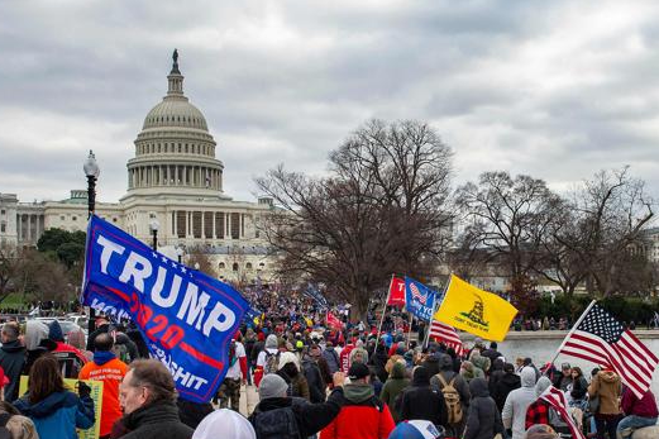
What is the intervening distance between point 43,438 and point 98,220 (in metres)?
1.63

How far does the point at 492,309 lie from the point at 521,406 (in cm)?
578

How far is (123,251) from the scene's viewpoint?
6.87 metres

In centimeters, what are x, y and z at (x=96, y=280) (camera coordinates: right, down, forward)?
(-165, 44, 695)

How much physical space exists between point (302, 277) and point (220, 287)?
4914 cm

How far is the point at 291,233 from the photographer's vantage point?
50.7 m

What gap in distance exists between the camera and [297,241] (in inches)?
1988

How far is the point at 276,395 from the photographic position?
6679 millimetres

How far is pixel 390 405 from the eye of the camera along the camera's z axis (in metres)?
11.7

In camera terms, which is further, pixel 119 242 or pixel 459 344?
pixel 459 344

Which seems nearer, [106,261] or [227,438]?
[227,438]

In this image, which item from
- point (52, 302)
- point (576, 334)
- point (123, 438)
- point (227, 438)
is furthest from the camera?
point (52, 302)

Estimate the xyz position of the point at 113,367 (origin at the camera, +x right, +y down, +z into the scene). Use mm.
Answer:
(-1912, 1316, 8607)

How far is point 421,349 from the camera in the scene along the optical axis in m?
20.3

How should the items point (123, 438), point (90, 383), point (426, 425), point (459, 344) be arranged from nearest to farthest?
point (426, 425)
point (123, 438)
point (90, 383)
point (459, 344)

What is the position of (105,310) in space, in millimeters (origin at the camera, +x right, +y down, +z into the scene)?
(-1637, 672, 7147)

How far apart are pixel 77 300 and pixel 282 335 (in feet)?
179

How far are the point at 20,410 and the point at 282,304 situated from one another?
2226 inches

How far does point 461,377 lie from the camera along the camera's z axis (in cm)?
1230

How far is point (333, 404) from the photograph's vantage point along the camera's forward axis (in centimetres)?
715

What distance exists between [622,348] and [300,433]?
6043 millimetres

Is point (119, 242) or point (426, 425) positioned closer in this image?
point (426, 425)

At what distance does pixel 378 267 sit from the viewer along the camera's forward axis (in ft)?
161
